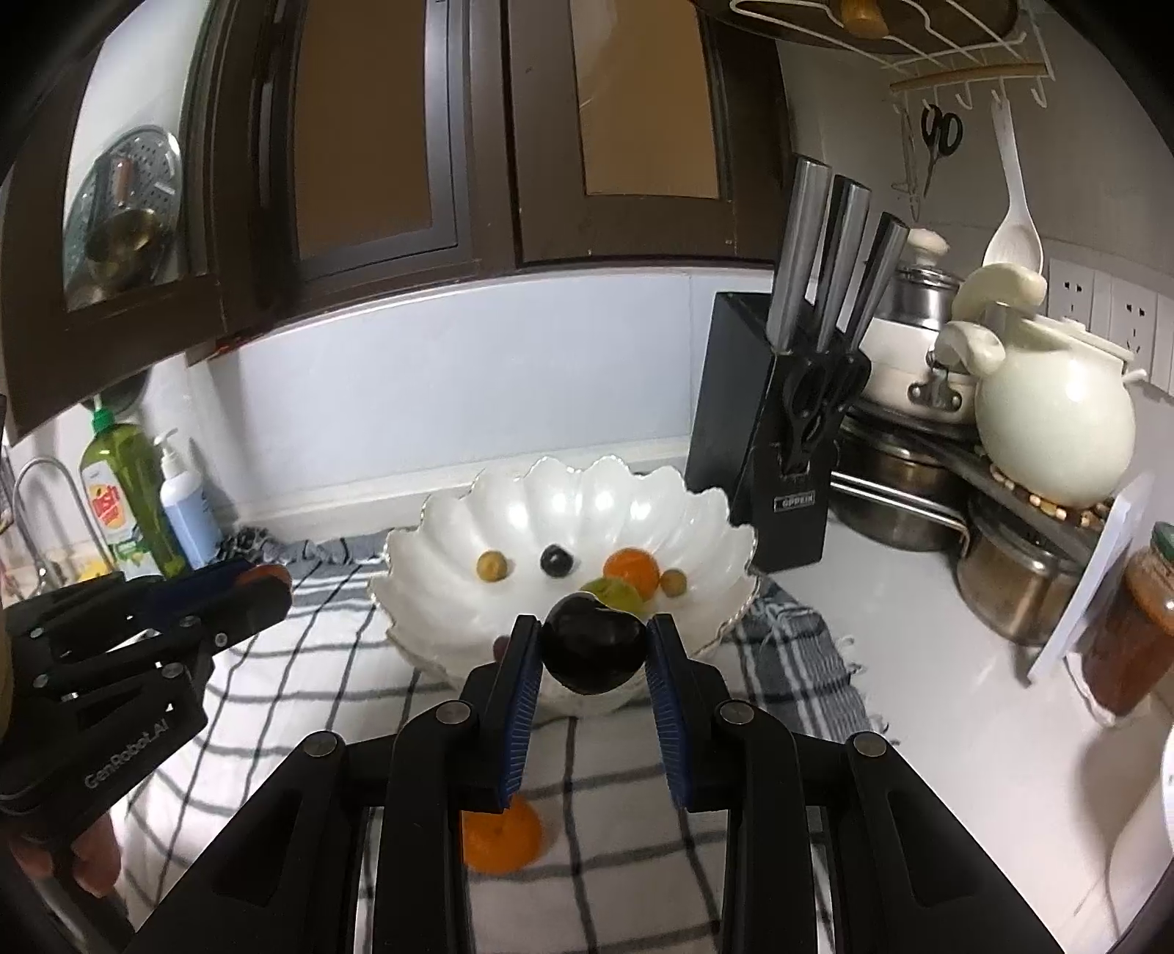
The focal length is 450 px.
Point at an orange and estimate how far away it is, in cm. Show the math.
Location: (629, 564)
Opposite edges: (611, 555), (658, 583)
Span in the image = √((658 − 611)² + (583 − 555)²) = 55 px
Physical span ≈ 4.2 cm
Depth = focal length × physical span ÷ span in the image = 450 × 4.2 ÷ 55 = 34.4 cm
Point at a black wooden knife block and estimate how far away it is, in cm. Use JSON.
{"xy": [768, 419], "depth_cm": 31.4}
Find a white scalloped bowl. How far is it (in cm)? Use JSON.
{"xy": [446, 614], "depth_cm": 33.9}
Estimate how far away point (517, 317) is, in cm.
42.2
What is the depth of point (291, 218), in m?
0.420
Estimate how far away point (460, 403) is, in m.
0.454
